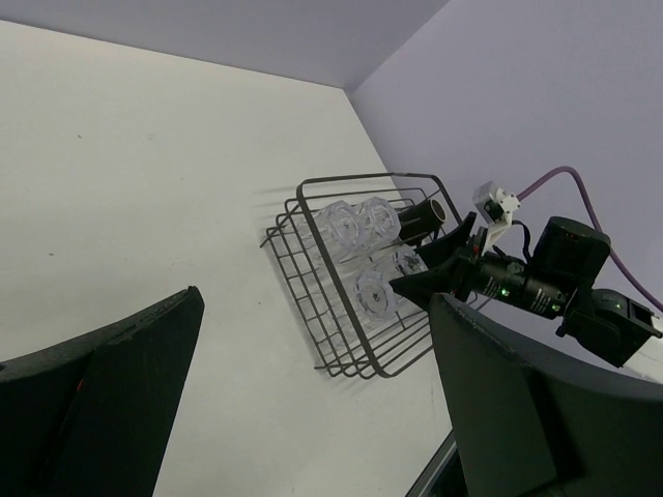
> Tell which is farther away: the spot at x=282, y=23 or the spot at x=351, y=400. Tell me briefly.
The spot at x=282, y=23 is more distant.
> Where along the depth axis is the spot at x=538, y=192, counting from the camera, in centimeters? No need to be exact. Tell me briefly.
Estimated at 77 centimeters.
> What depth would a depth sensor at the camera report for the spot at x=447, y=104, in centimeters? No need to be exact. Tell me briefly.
That's 84 centimeters.
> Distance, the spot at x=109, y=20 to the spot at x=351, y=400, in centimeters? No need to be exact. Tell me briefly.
The distance is about 57 centimeters.
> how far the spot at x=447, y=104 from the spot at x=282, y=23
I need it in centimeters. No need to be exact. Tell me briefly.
They're about 38 centimeters apart.
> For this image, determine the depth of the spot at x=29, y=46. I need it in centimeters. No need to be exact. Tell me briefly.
44 centimeters or so.
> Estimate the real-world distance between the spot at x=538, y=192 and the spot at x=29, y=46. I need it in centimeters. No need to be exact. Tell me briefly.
Around 80 centimeters, point to point.
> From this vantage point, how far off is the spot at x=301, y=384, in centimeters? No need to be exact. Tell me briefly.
I'd estimate 50 centimeters.
